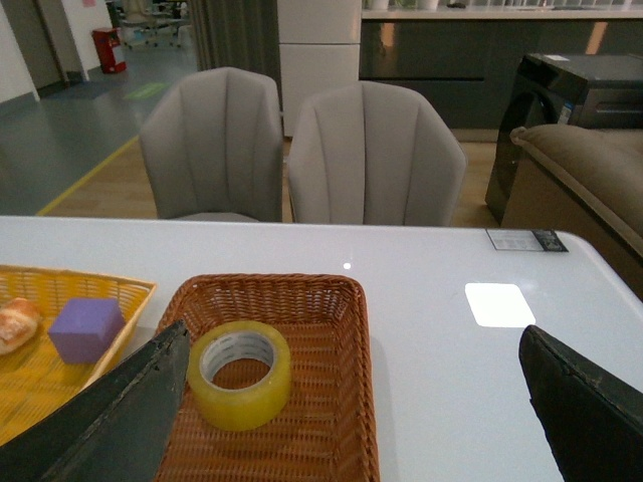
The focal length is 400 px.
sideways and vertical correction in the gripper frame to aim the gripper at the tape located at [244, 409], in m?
left: 0.087 m, down: 0.278 m
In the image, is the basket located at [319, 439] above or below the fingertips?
below
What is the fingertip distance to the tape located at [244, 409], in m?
0.349 m
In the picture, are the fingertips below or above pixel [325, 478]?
above
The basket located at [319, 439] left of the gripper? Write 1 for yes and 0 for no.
1
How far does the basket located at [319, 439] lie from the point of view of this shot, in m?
0.419 m
